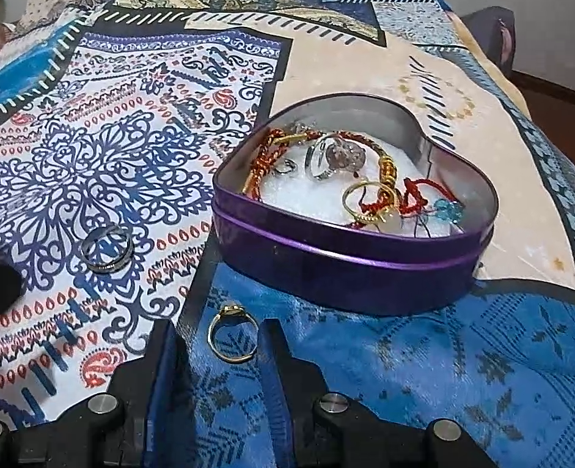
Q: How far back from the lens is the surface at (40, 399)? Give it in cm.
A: Maybe 9.7 centimetres.
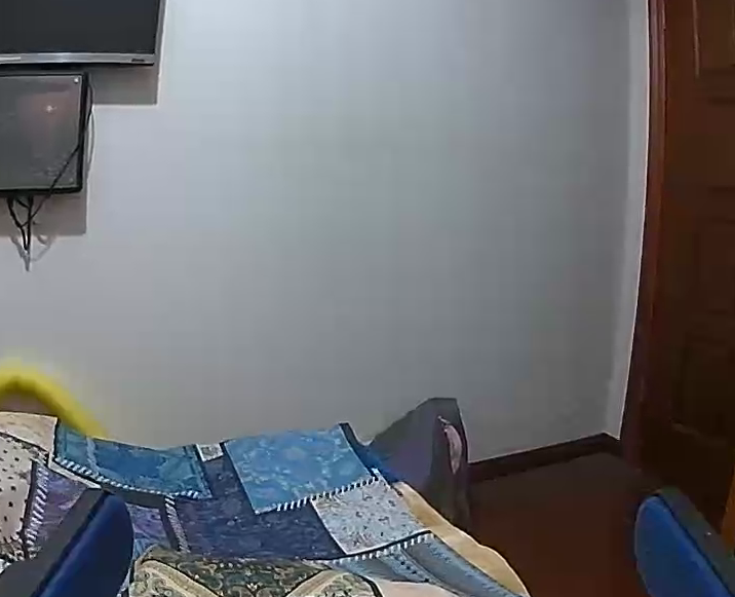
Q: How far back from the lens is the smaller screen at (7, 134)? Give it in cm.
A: Maybe 126.0 centimetres.
